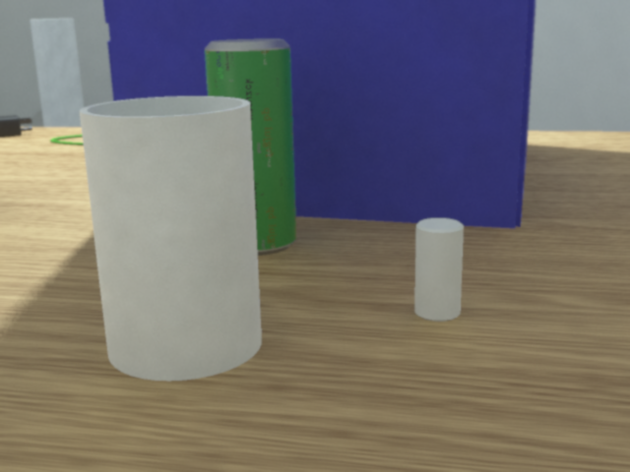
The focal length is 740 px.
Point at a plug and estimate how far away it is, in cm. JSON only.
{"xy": [13, 126], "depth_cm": 97.1}
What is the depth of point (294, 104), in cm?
53.9
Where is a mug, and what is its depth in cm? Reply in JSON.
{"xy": [174, 233], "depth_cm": 29.8}
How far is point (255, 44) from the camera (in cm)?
43.7
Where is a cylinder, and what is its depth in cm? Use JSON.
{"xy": [438, 268], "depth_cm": 36.0}
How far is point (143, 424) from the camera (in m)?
0.284
